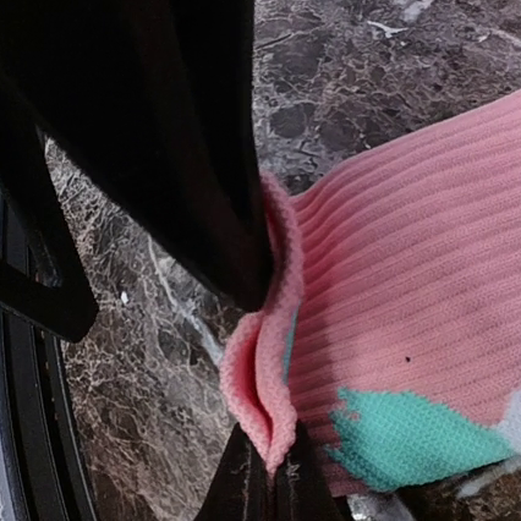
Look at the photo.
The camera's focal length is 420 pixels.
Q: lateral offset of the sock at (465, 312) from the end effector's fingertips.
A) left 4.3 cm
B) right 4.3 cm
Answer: B
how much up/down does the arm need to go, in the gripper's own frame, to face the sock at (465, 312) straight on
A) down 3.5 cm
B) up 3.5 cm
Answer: B
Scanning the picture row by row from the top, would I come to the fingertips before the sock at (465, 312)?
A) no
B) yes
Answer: A
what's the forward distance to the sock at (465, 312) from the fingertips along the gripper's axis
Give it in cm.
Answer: 0.5 cm.
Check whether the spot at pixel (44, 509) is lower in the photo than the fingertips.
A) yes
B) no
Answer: A
